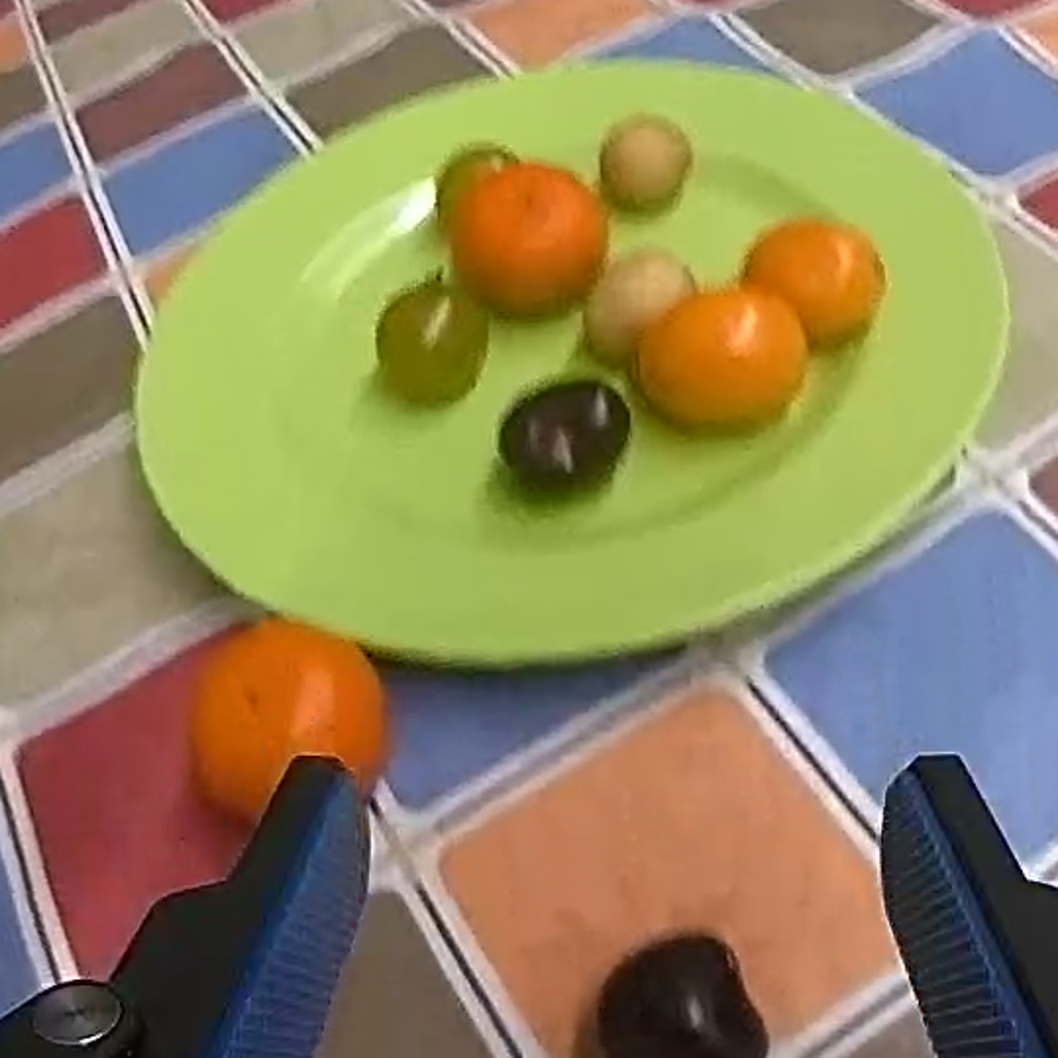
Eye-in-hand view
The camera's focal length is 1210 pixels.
To touch the large orange at x=534, y=224, would the camera have to travel farther than the dark fruit at x=678, y=1029 is from it?
yes
Once the picture is rotated 180 degrees, which would have the smaller top-origin y pixel value, the large orange at x=534, y=224 or the dark fruit at x=678, y=1029?
the dark fruit
If the camera's view of one object were obstructed by the other after lining them up, which would be getting obstructed, the large orange at x=534, y=224 or the dark fruit at x=678, y=1029?
the large orange
